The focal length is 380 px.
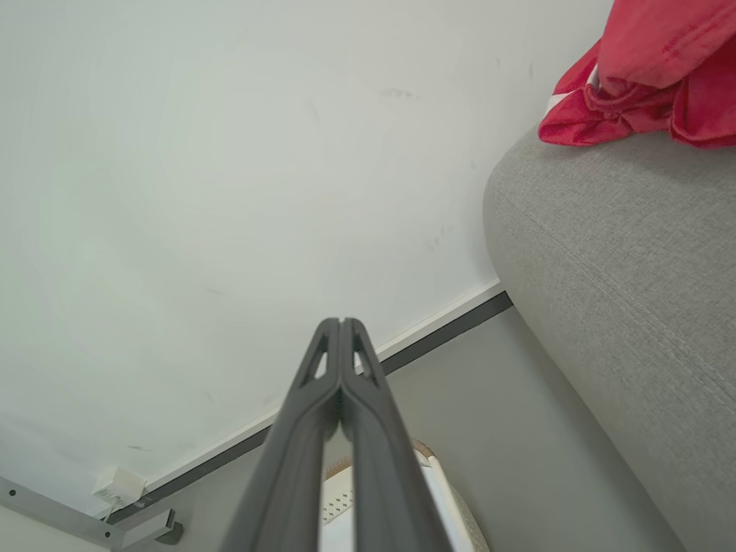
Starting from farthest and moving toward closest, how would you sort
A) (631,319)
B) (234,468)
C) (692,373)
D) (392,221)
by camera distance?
1. (234,468)
2. (392,221)
3. (631,319)
4. (692,373)

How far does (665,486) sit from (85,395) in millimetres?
955

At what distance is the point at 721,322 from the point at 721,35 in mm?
137

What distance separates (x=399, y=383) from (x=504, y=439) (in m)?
0.256

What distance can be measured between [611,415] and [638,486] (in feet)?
0.799

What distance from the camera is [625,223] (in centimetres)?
26.6

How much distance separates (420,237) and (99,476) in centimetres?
100.9

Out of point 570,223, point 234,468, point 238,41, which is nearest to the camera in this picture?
point 570,223

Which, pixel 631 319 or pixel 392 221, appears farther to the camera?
pixel 392 221

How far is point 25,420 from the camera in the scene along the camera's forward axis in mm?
753

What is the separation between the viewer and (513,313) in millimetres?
726

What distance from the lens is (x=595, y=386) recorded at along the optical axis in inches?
11.42

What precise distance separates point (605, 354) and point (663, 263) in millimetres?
70

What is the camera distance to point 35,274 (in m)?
0.590

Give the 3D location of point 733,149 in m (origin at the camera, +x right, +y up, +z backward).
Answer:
(0.219, 0.076, -0.231)

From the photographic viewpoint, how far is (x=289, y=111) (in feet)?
1.720

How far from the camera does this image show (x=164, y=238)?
59.0 centimetres

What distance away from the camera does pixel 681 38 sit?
0.657ft

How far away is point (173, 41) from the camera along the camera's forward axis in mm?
466

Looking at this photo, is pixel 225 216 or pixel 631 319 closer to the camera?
pixel 631 319

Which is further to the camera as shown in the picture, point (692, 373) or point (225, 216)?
point (225, 216)

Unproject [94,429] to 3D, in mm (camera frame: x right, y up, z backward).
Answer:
(-639, -356, -790)

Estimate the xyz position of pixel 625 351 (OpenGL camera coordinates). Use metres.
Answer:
(0.164, -0.048, -0.241)
